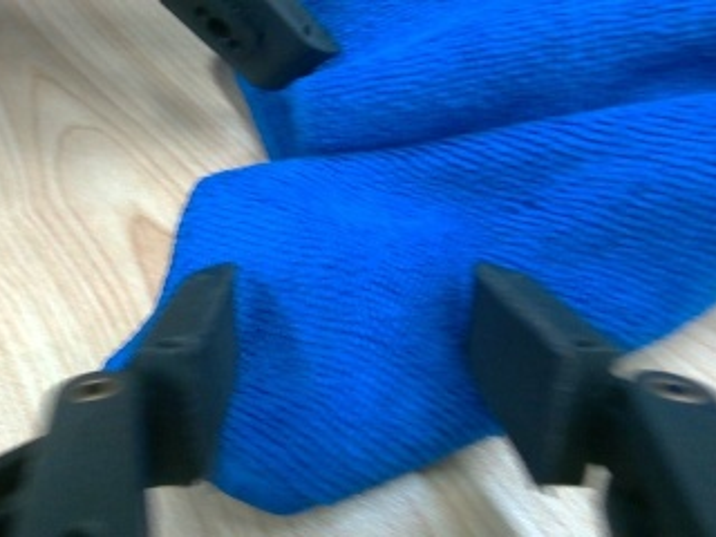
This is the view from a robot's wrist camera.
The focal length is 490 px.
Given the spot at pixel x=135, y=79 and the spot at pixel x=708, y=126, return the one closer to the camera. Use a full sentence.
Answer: Out of the spot at pixel x=135, y=79 and the spot at pixel x=708, y=126, closest to the camera is the spot at pixel x=708, y=126.
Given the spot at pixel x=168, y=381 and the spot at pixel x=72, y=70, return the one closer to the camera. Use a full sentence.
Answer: Out of the spot at pixel x=168, y=381 and the spot at pixel x=72, y=70, closest to the camera is the spot at pixel x=168, y=381.
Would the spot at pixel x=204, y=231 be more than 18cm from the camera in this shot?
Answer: No
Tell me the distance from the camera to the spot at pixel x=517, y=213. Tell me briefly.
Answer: The spot at pixel x=517, y=213 is at a depth of 10.7cm.
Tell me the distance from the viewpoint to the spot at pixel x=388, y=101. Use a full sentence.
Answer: The image puts the spot at pixel x=388, y=101 at a depth of 12.0cm.
